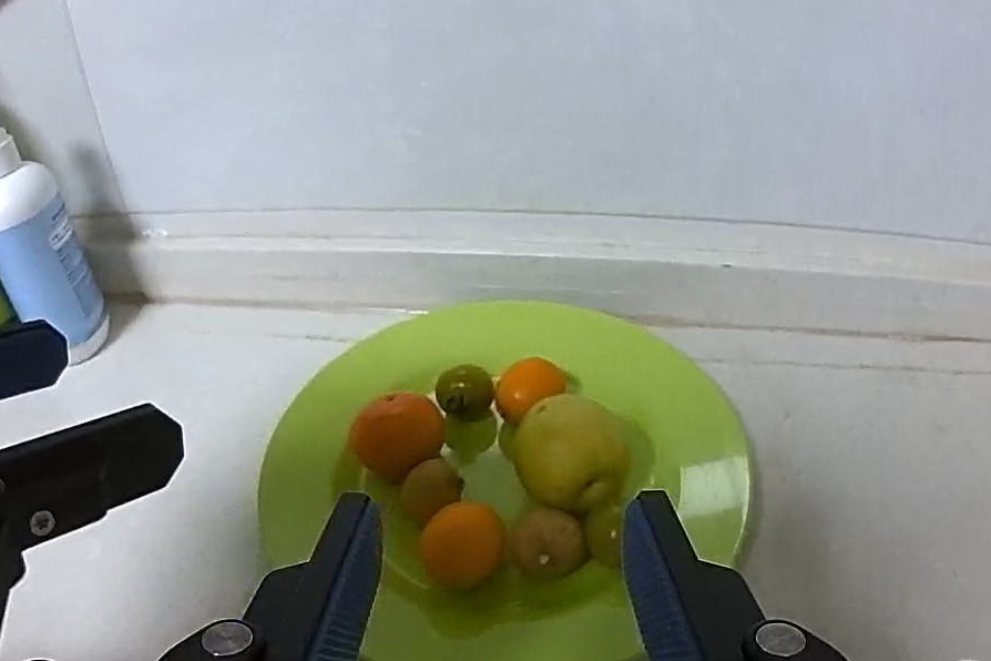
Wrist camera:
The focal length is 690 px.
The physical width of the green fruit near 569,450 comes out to 0.046 meters.
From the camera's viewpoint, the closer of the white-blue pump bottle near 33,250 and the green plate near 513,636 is the green plate.
